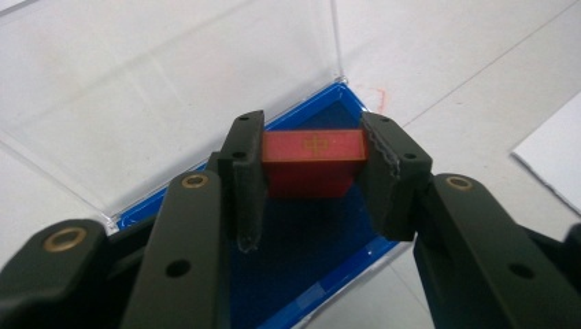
1. What is the Euclidean distance between pixel (x=554, y=226) and the red block at (x=311, y=161)? Answer in a sentence.
Taking depth into account, pixel (x=554, y=226) and the red block at (x=311, y=161) are 13.5 cm apart.
2. How far does the camera sit from pixel (x=467, y=195)? Answer in a sentence.
The z-distance from the camera to pixel (x=467, y=195) is 7.3 cm.
3. The red block at (x=311, y=161) is how far from the camera? Answer in a sentence.
The red block at (x=311, y=161) sits 10.0 cm from the camera.
4. Depth of pixel (x=537, y=218) minus depth of pixel (x=447, y=228)? Answer in a sentence.
Behind pixel (x=447, y=228), at a greater camera distance, sits pixel (x=537, y=218), by 8.1 cm.
5. Distance of the blue-lined case at (x=329, y=273) relative to pixel (x=339, y=262)? Answer in a sentence.
The segment joining pixel (x=339, y=262) and the blue-lined case at (x=329, y=273) has a length of 0.6 cm.
6. What is the depth value of the blue-lined case at (x=329, y=273)? Answer in a sentence.
The blue-lined case at (x=329, y=273) is at a depth of 12.7 cm.
